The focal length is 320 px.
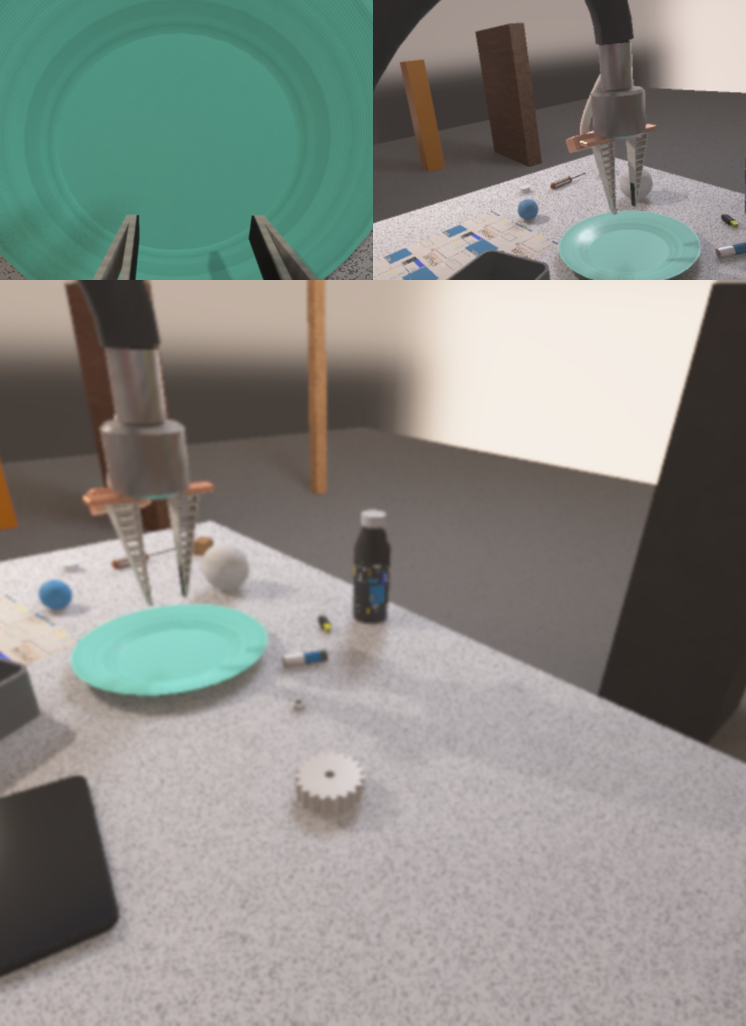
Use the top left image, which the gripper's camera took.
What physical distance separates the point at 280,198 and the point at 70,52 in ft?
0.42

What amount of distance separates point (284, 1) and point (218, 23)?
1.09 inches

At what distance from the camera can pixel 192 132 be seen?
6.29 inches

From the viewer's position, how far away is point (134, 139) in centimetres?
15.9

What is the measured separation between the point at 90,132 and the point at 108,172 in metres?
0.02

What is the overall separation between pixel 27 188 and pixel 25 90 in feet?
0.17

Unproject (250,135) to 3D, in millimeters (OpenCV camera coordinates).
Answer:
(32, -2, 162)

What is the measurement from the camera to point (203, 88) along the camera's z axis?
0.15m

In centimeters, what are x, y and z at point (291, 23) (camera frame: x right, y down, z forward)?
(4.4, -4.9, 13.5)

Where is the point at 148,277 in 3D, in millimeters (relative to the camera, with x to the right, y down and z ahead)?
(-22, 79, 188)

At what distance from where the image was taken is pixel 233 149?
0.17 meters

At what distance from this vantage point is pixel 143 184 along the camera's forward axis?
17.0cm

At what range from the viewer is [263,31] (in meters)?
0.14

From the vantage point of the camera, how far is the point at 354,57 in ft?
0.46

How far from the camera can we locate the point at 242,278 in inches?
7.46

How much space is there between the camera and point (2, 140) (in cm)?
14.7
